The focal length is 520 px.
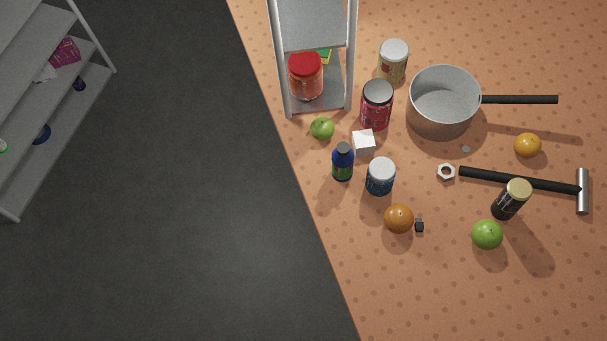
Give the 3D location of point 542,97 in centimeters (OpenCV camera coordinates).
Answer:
(55.0, -16.9, 118.6)

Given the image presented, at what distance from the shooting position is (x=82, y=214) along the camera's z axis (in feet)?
7.12

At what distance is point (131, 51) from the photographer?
8.284 feet

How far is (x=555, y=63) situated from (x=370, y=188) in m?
0.62

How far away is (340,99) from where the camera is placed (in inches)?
52.79

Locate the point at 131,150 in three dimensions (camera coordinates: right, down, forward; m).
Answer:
(-0.761, -0.089, 2.289)

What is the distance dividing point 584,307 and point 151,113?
6.216 ft

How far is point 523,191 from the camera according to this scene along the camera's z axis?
107.5 centimetres

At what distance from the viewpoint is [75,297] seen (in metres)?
2.02

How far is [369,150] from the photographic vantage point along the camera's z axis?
49.38 inches

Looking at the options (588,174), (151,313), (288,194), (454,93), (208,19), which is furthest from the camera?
(208,19)

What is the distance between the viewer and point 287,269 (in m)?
2.03

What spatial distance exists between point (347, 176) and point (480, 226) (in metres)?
0.32

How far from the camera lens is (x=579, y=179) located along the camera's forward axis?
1.20 m

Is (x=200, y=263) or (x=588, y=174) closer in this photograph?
(x=588, y=174)

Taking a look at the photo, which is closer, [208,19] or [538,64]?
[538,64]

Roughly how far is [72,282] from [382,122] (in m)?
1.47
